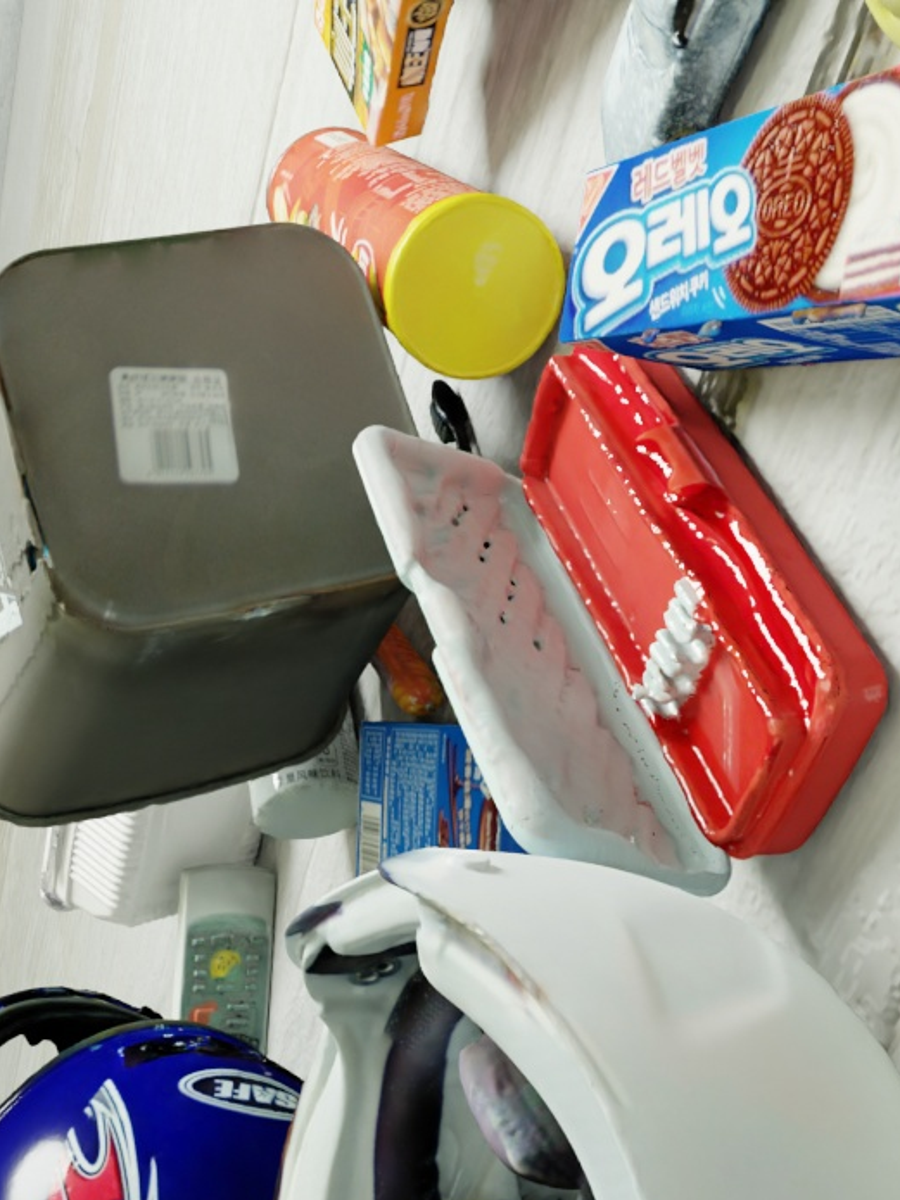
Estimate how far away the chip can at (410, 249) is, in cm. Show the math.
Edges: (309, 131), (534, 354)
Real size across the line of sight ≈ 13.9 cm
Size in pixels = sqrt((534 - 309)^2 + (354 - 131)^2) = 317 px
Focal length ≈ 1590 px
Depth = focal length * real size / size in pixels = 1590 * 13.9 / 317 = 69.7 cm
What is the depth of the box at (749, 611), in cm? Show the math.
Edges: (559, 355), (812, 833)
Real size across the line of sight ≈ 16.8 cm
Size in pixels = sqrt((812 - 559)^2 + (833 - 355)^2) = 541 px
Depth = focal length * real size / size in pixels = 1590 * 16.8 / 541 = 49.4 cm
